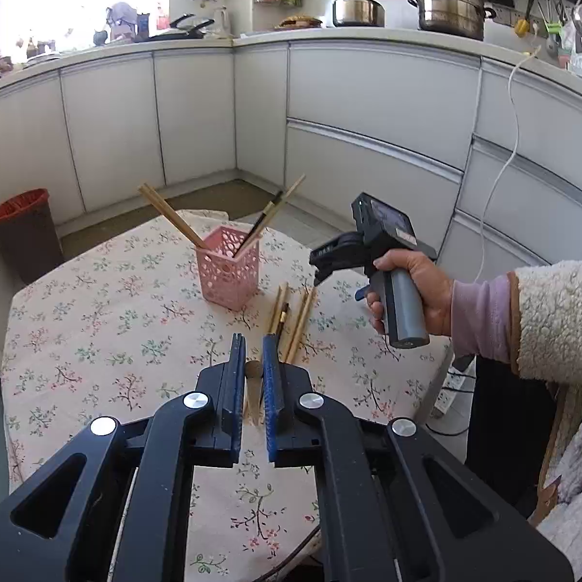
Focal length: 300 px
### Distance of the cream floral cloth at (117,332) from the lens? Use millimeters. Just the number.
407

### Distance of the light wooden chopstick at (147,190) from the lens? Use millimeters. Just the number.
341

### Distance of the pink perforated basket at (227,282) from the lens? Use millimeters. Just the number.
418

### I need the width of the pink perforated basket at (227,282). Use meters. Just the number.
0.089

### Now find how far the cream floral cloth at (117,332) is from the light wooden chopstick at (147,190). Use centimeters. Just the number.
21.6

